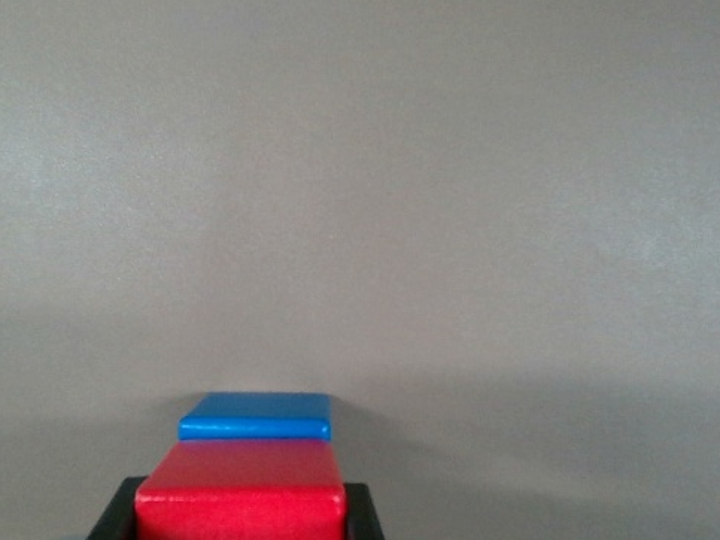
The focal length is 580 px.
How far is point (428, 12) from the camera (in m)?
0.225
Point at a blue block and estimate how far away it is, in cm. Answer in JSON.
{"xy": [222, 416], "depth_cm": 19.2}
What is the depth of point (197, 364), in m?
0.236
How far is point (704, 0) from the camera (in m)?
0.218
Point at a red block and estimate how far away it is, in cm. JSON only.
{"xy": [240, 516], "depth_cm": 13.4}
